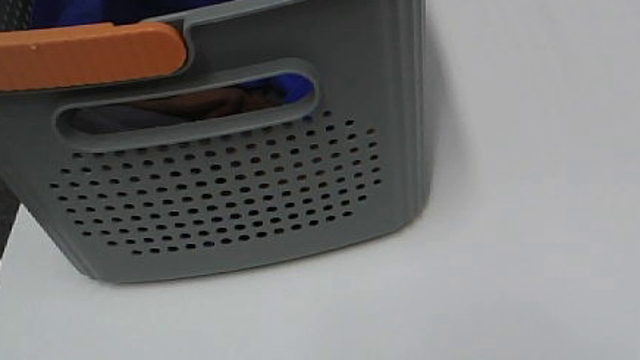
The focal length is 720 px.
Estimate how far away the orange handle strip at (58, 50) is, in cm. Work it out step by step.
True span ≈ 2.5 cm
Edge pixels: (57, 28), (61, 87)
Span in pixels = sqrt((61 - 57)^2 + (87 - 28)^2) = 59 px
Distance = focal length * true span / span in pixels = 720 * 2.5 / 59 = 30.5 cm
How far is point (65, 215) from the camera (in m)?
0.39
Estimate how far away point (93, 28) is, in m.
0.30
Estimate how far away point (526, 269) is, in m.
0.44
